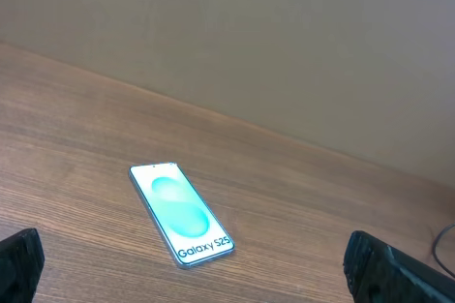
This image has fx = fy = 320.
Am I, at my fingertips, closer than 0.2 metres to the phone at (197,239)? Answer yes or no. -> no
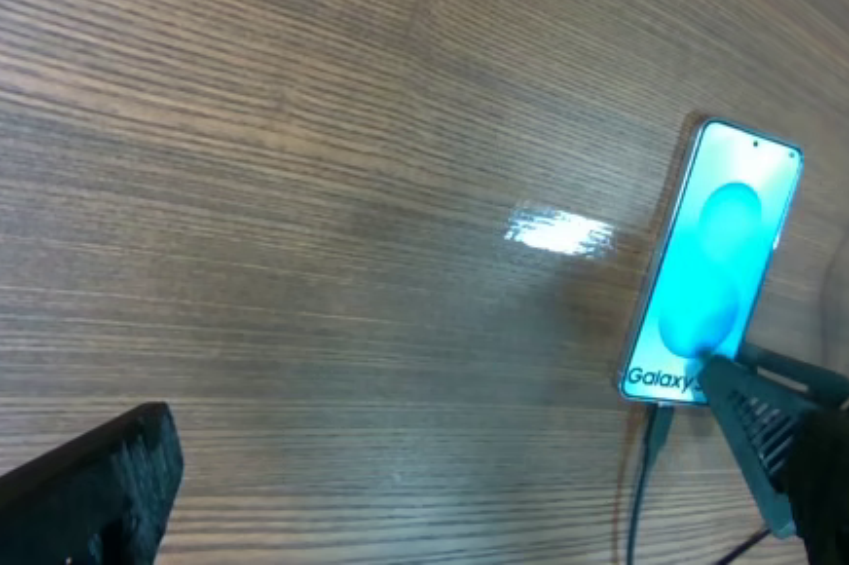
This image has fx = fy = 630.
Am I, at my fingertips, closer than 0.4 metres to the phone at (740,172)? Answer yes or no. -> yes
